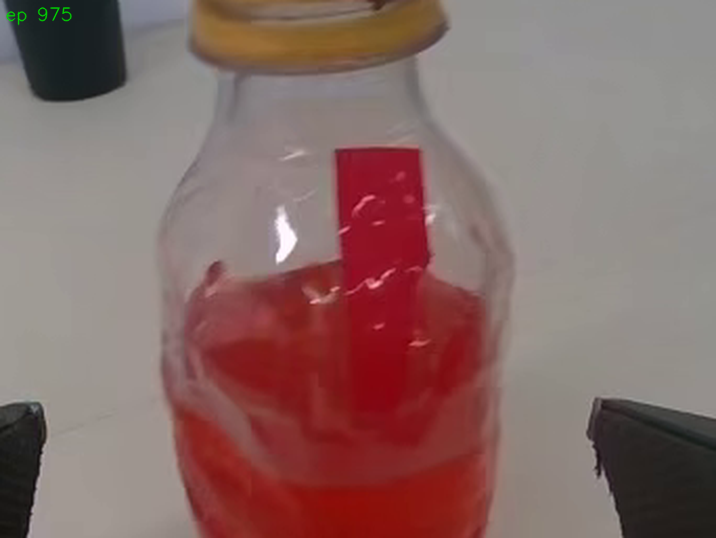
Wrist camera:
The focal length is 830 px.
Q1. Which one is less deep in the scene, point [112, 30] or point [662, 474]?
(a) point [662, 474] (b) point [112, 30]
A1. (a)

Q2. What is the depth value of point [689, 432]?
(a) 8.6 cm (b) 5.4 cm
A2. (a)

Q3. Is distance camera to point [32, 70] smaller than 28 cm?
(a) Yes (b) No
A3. (b)

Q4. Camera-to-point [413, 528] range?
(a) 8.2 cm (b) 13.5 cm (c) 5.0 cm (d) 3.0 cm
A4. (b)

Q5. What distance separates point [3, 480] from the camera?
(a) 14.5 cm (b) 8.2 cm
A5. (b)

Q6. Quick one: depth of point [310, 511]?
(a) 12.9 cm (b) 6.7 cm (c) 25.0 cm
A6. (a)

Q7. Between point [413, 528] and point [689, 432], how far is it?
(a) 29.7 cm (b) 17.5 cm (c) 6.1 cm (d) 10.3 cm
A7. (c)

